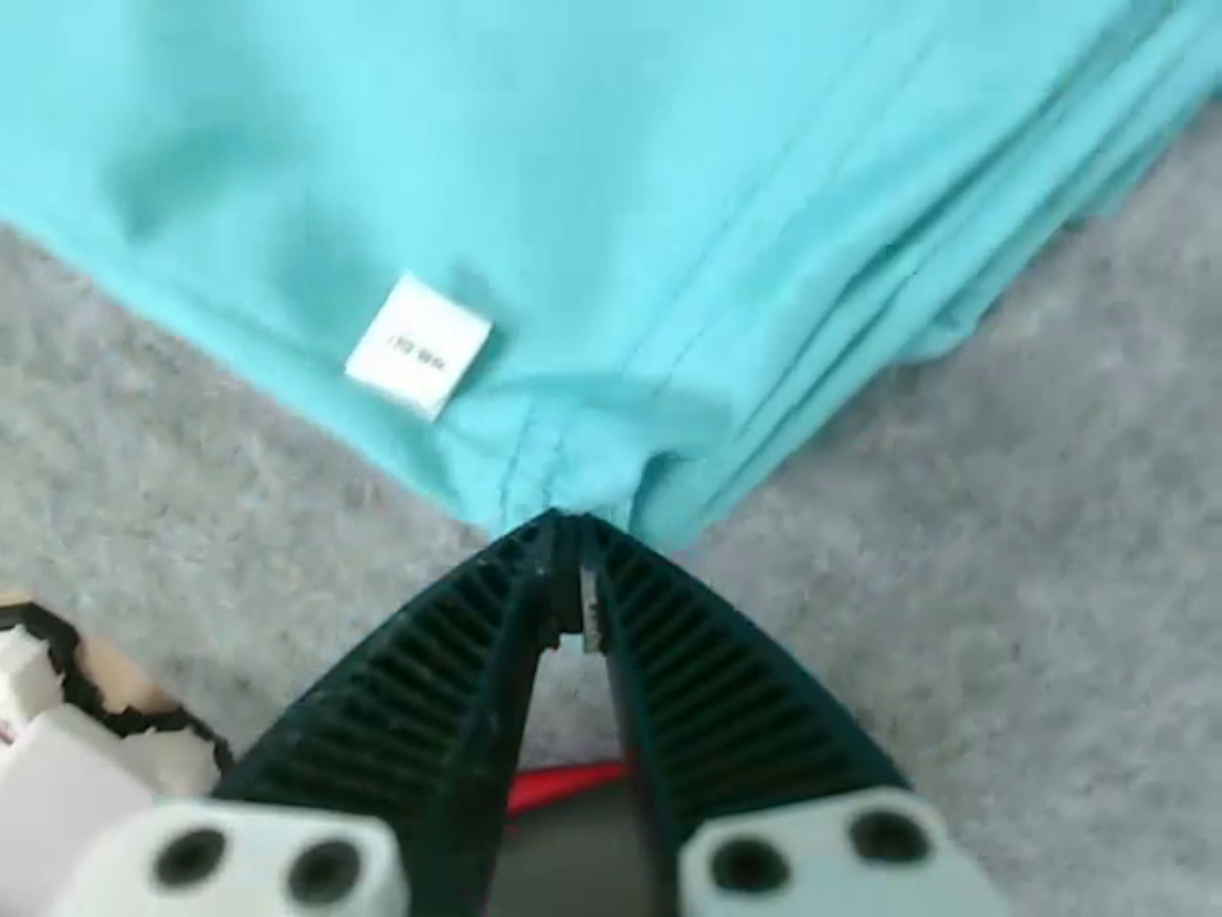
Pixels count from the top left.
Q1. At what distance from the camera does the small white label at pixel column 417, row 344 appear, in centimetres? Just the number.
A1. 15.2

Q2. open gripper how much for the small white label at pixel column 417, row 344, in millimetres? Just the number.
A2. 19

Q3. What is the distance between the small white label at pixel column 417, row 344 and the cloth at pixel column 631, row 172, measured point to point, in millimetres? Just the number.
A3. 48

